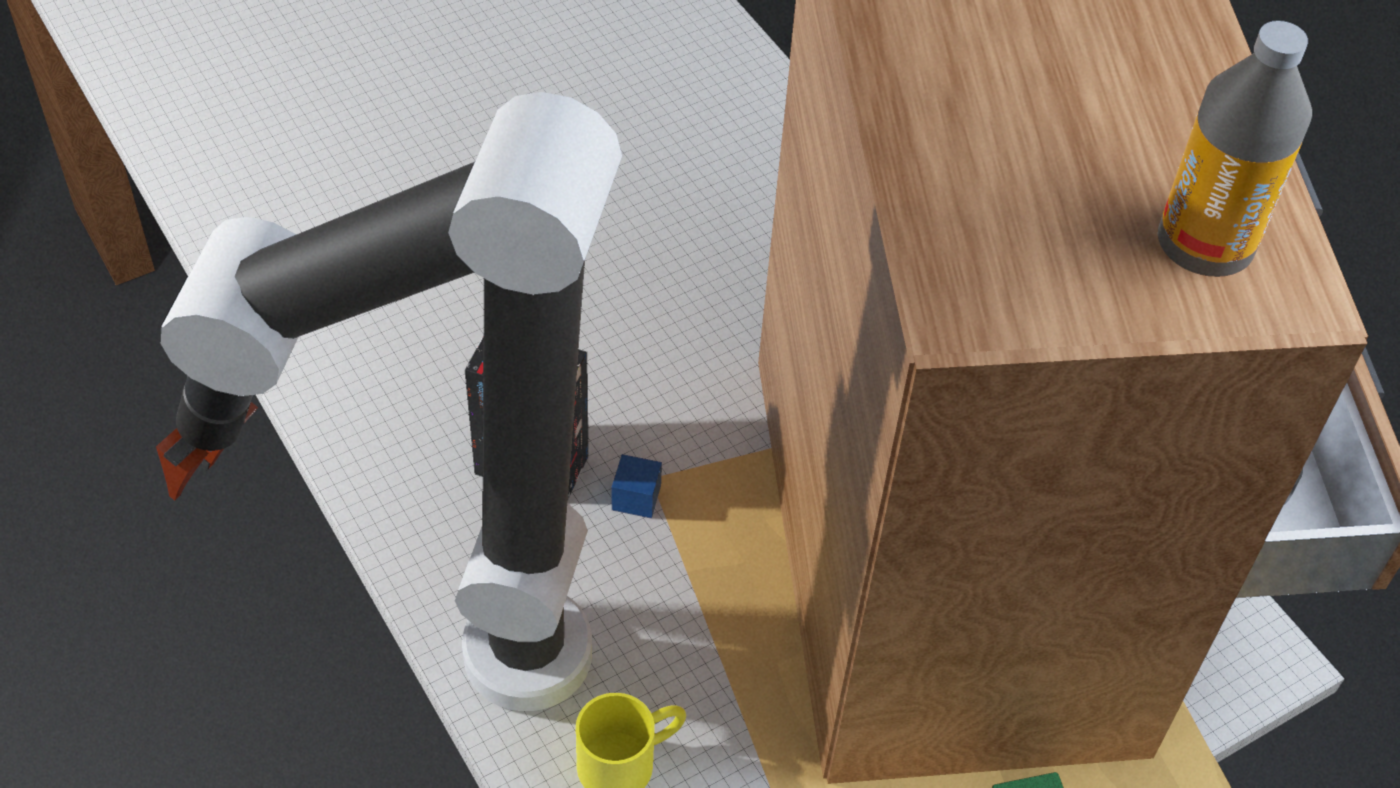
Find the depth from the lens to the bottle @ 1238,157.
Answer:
121 cm
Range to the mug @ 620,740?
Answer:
174 cm
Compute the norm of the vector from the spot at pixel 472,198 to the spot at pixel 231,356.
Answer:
29 cm
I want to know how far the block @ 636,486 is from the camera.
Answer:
187 cm
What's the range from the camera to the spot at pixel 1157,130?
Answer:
138 cm
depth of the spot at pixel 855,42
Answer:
143 cm
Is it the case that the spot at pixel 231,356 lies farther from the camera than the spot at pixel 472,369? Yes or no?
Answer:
No
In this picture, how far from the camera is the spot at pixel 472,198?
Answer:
122 cm
